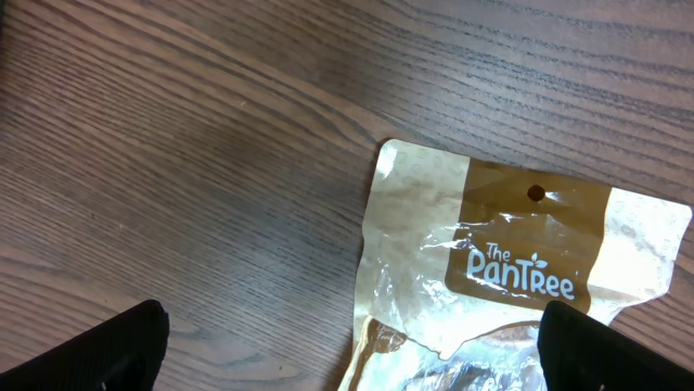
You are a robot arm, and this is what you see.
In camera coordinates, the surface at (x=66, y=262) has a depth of 21.4 cm.
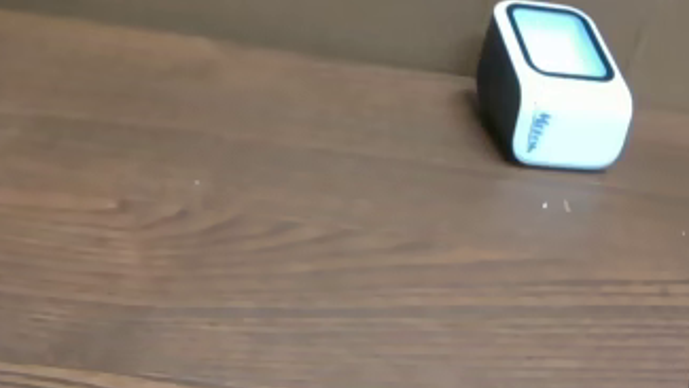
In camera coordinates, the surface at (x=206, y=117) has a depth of 49.1 cm.
